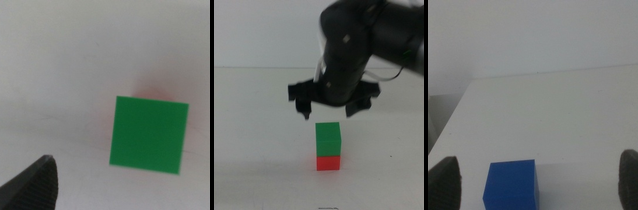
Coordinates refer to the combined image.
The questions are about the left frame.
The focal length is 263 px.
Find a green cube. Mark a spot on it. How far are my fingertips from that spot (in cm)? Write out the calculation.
Where the fingertips would meet: at (136, 174), depth ≈ 11.9 cm
Green cube: at (149, 135), depth ≈ 18.2 cm
Ahead = object depth − fingertip depth = 18.2 − 11.9 = 6.3 cm
Right of the fingertips ≈ 1.2 cm
Down from the fingertips ≈ -1.0 cm
Total distance = √(ahead² + right² + down²) = √(6.3² + 1.2² + (-1.0)²) = 6.5 cm
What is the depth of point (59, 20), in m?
0.283
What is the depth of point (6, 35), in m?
0.292
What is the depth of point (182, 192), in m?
0.276
